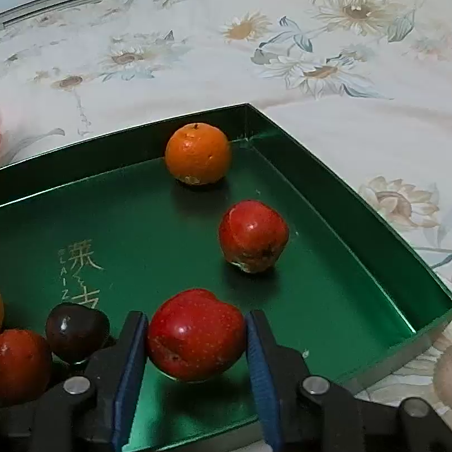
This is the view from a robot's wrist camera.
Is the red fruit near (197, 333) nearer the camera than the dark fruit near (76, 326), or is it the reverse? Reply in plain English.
The red fruit is closer to the camera.

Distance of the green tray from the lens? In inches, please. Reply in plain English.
6.5 inches or so.

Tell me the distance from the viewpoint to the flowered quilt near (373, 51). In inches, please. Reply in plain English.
The camera is 14.5 inches from the flowered quilt.

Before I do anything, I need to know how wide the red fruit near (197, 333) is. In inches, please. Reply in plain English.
It measures about 1.2 inches.

